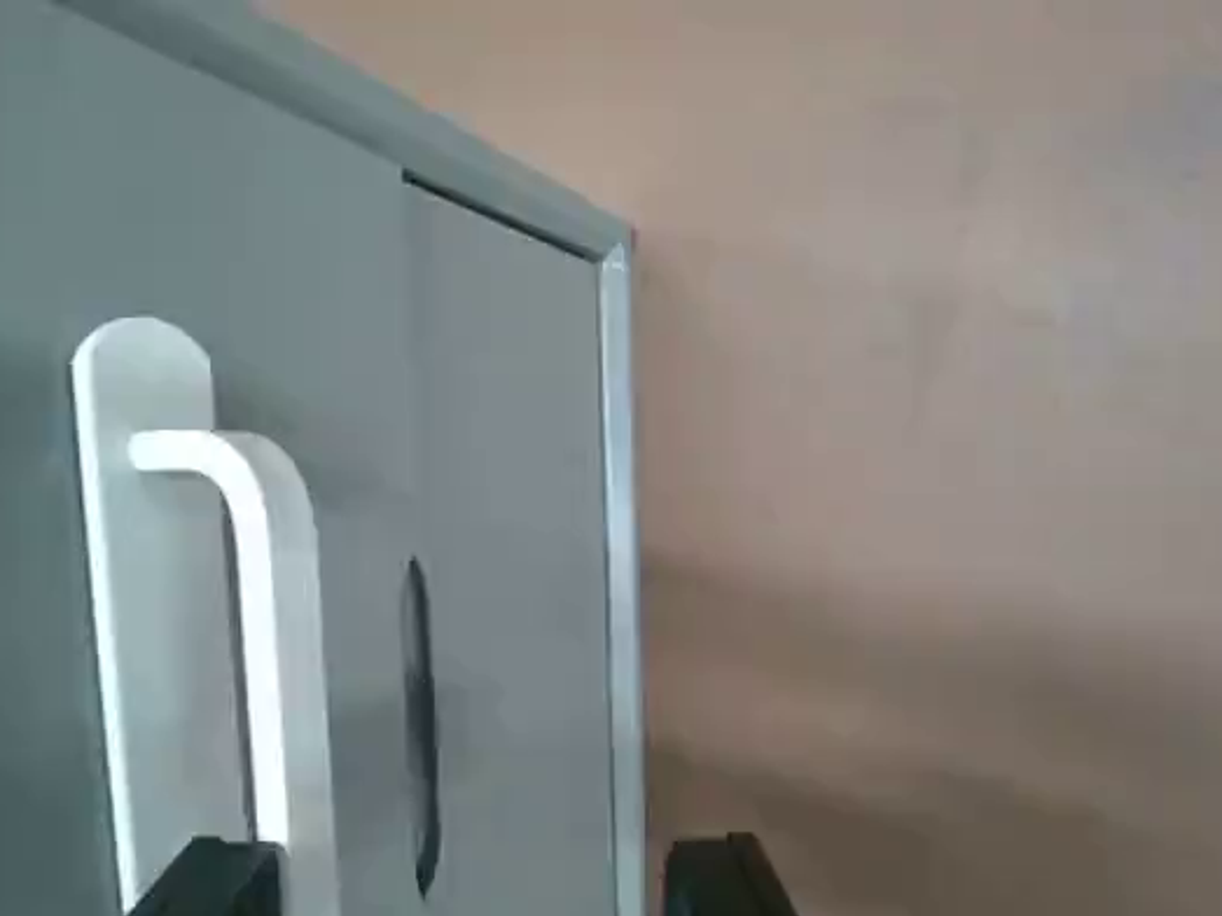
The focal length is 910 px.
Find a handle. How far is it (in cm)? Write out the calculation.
Pixel: (421, 718)
Edge pixels: (412, 559), (431, 886)
Size in the image = sqrt((431 - 412)^2 + (886 - 559)^2) = 328 px
Physical size ≈ 9.8 cm
Depth = focal length * physical size / size in the image = 910 * 9.8 / 328 = 27.2 cm
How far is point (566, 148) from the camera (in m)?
0.388
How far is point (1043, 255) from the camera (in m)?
0.314
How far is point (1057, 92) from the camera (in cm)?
30.6
